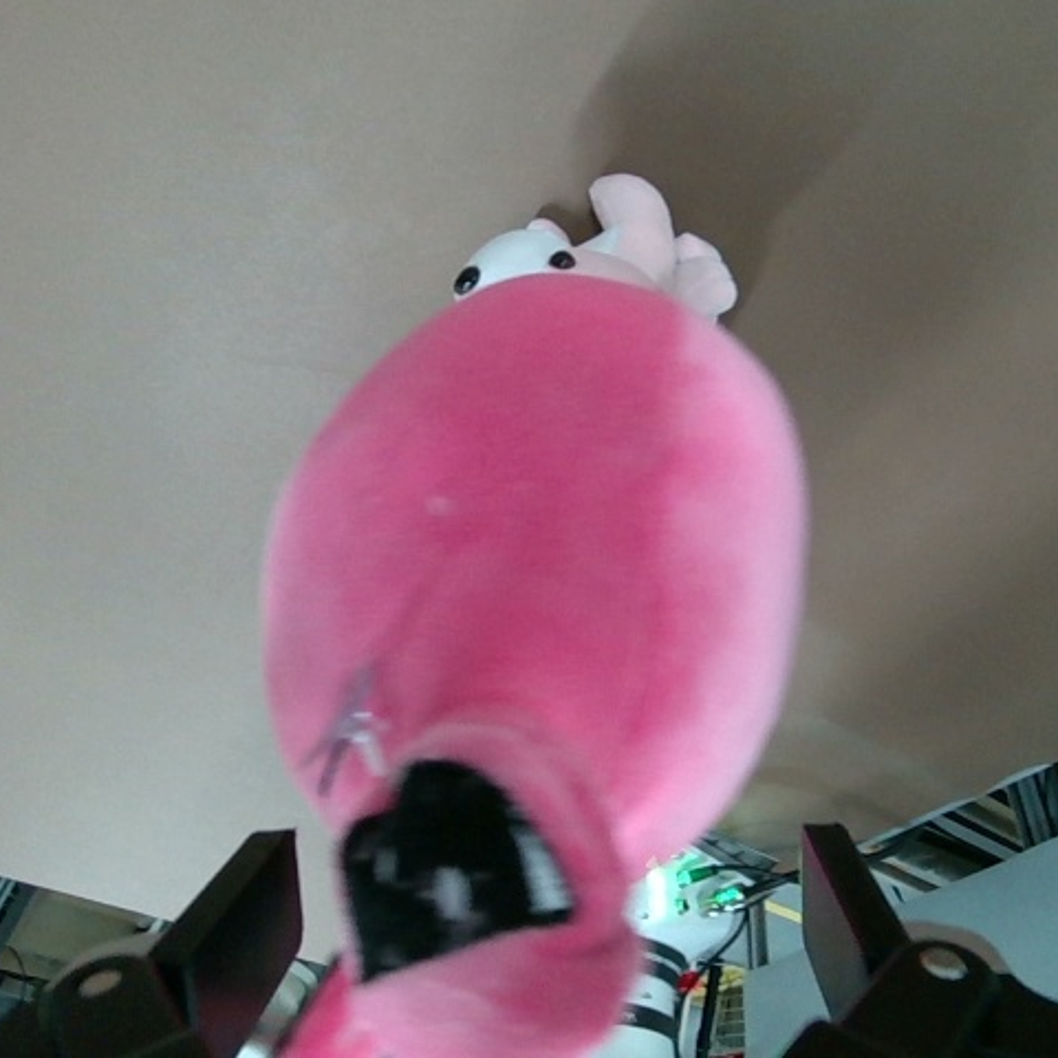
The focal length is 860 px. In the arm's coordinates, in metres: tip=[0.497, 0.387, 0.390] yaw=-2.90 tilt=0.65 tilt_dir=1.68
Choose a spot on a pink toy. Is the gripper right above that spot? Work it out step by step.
Pink toy: pixel (536, 563)
Going straight down, the gripper lands at: (650, 132)
Error right in the image ≈ -0.009 m
Error up in the image ≈ 0.024 m (measured in the arm's xy plane; from this camera angle, the point appears below the landing spot)
Image right, in the arm's axes = (cos(yaw), sin(yaw)) = (cos(-2.90), sin(-2.90)) = (-0.971, -0.239)
Image up, in the arm's axes = (-sin(yaw), cos(yaw)) = (0.239, -0.971)
Move = error right × image right + error up × image up = -0.009 × (-0.971, -0.239) + 0.024 × (0.239, -0.971) = (0.014, -0.021) m
Goal = tip + move = (0.497, 0.387) + (0.014, -0.021) = (0.511, 0.366) m
Distance to move = √(0.014² + (-0.021)²) = 0.025 m
Lined up (within 0.02 m)? 0.025 ≥ 0.02, so no
